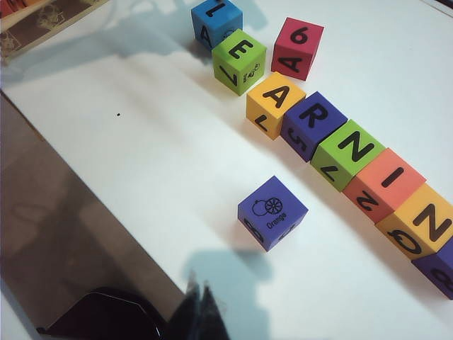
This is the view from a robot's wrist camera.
Estimate the camera's range to the purple block at (271, 212). Answer: 32.2 cm
Determine the left-right offset of the purple block at (271, 212) from the fingertips. Answer: 4.6 cm right
Is the blue block at (216, 18) on the gripper's line, within 1 cm? Answer: No
After going 100 cm forward, am I still short of the blue block at (216, 18)? Answer: No
